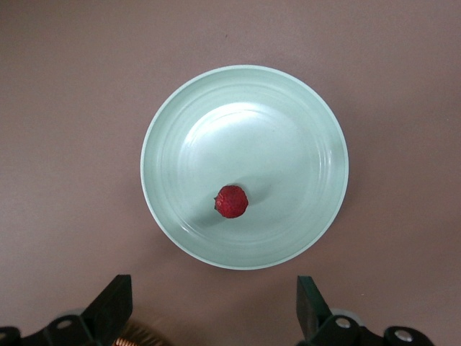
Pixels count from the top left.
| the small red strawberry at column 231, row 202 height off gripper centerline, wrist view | 3 centimetres up |
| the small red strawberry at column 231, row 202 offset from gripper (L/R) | 1 centimetre right |
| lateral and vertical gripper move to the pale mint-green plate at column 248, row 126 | 3 centimetres right and 10 centimetres up |
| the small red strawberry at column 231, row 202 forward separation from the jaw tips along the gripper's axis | 10 centimetres |
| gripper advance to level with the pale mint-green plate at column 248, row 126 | 12 centimetres |
